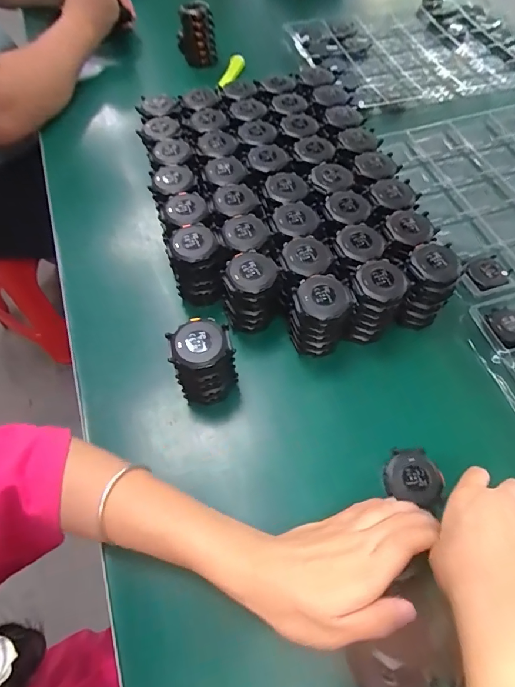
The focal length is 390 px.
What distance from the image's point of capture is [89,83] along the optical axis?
705mm

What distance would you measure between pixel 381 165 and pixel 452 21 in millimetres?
566

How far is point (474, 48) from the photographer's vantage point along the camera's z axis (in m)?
0.718

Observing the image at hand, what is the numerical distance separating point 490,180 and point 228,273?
0.428m

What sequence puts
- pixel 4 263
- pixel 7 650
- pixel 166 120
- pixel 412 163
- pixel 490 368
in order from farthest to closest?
pixel 4 263
pixel 412 163
pixel 166 120
pixel 490 368
pixel 7 650

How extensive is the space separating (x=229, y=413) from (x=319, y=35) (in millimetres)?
734

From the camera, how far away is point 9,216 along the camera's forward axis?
80.9 cm

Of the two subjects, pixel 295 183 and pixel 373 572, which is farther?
pixel 295 183

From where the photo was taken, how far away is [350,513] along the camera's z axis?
0.322m

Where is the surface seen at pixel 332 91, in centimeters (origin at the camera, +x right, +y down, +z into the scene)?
(10.1, -33.9, 52.9)

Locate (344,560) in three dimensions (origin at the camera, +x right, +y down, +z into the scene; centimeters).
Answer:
(6.3, 15.5, 28.2)

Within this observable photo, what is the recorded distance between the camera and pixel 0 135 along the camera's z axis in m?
0.591

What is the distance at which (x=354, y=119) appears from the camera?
495mm

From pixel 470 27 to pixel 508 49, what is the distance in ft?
0.315

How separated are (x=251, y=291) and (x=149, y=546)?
0.225m

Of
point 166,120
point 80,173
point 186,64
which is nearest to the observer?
point 166,120

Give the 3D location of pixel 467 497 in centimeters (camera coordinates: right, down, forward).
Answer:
(14.8, 10.8, 27.7)

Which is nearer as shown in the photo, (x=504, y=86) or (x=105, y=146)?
(x=504, y=86)

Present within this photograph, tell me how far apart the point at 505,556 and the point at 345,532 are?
109mm

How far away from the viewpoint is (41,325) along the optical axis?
1.139m

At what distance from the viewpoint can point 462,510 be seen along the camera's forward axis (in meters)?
0.269

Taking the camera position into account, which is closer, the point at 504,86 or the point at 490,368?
the point at 490,368

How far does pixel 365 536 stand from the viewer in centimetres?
29.5
